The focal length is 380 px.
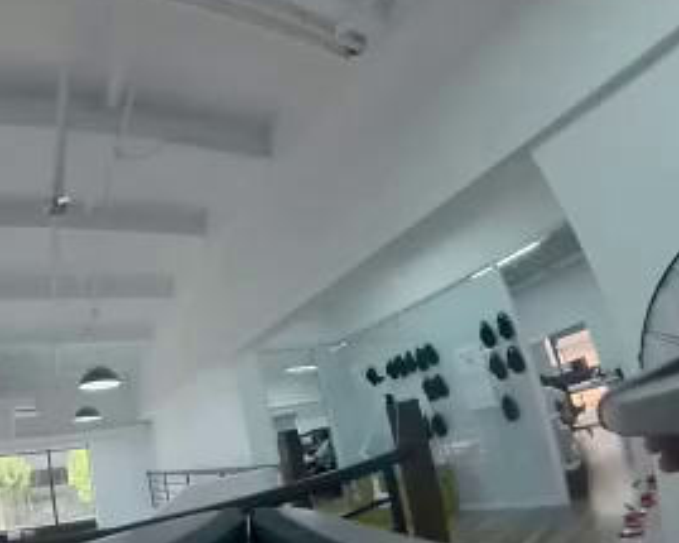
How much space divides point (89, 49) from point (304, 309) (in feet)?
7.881

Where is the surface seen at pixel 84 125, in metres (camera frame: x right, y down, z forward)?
(-1.712, -1.099, 2.238)

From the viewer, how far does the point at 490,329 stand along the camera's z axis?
3782mm

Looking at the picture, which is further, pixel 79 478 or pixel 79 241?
pixel 79 478

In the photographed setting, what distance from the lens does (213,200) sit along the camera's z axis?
3924mm

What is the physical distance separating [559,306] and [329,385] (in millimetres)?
4497

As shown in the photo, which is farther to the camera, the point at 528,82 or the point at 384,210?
the point at 384,210

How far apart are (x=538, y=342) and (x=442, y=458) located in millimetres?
3936

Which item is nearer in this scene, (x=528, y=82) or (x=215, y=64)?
(x=528, y=82)

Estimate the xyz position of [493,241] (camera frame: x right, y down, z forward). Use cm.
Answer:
(120.6, -24.8, 304.5)

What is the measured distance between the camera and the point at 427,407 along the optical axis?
421.2 cm

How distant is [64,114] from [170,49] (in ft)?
2.929

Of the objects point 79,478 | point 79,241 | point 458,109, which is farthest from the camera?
point 79,478

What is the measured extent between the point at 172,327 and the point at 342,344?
8.078ft

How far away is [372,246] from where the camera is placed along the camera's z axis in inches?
93.60

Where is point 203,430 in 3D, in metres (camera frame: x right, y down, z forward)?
(-1.832, 2.213, 4.742)

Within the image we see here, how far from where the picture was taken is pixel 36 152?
8.009 feet

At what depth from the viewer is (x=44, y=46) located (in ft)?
5.757

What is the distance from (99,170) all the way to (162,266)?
1.998 metres

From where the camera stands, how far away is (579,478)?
10.170 feet

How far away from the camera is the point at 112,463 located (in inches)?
223.40

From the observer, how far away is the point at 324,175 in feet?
8.954

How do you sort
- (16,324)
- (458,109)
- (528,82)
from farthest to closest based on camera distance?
(16,324)
(458,109)
(528,82)
